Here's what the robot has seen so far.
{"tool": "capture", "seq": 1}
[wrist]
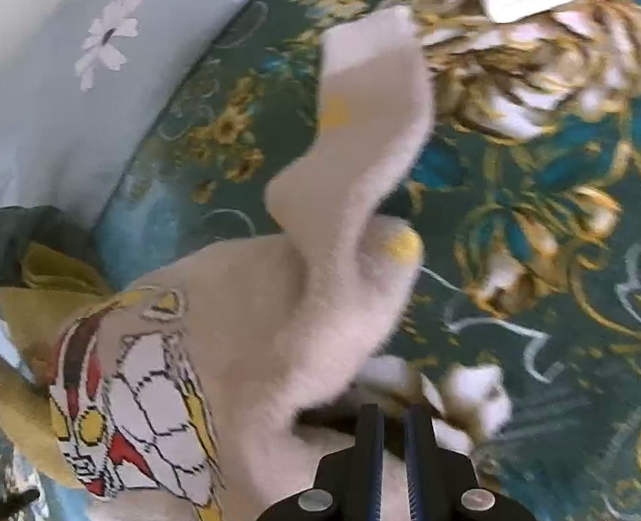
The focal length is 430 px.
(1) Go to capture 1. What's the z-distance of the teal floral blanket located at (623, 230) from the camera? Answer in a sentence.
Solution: It's 0.203 metres away.
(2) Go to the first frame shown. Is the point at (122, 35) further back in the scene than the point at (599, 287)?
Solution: Yes.
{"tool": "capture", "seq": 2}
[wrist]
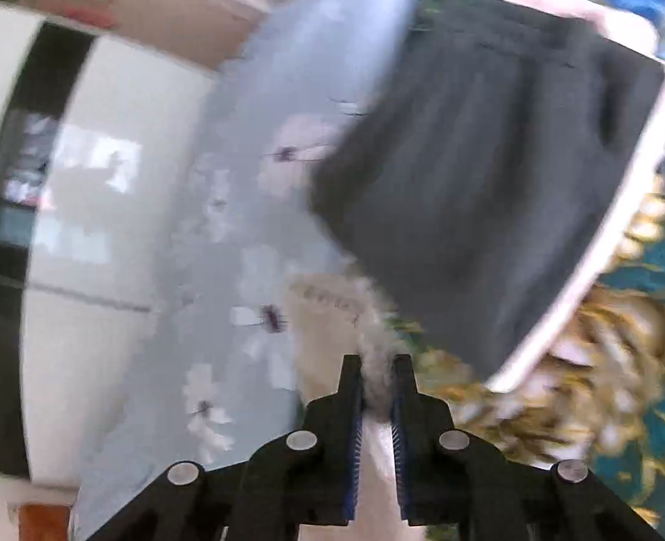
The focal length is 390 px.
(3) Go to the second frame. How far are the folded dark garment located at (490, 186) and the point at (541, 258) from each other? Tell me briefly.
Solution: Best guess: 0.053 metres.
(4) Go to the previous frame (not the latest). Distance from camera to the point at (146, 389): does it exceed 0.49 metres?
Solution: No.
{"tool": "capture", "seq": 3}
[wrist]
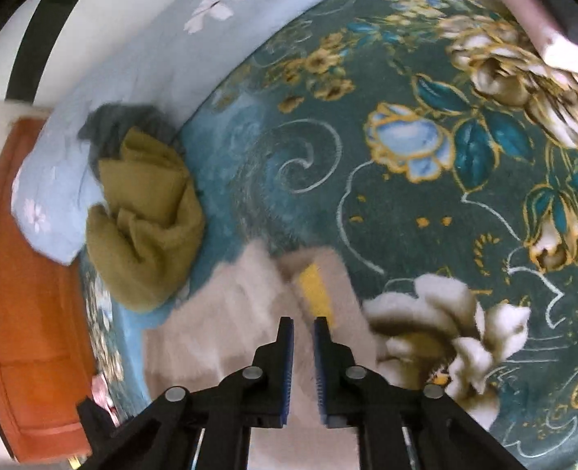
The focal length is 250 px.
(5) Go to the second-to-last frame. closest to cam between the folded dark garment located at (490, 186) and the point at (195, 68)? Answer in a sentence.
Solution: The nearer one is the folded dark garment located at (490, 186).
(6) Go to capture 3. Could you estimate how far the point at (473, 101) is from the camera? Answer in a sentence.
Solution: I'd say 0.152 metres.
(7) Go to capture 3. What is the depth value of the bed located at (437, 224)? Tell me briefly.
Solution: About 0.168 metres.
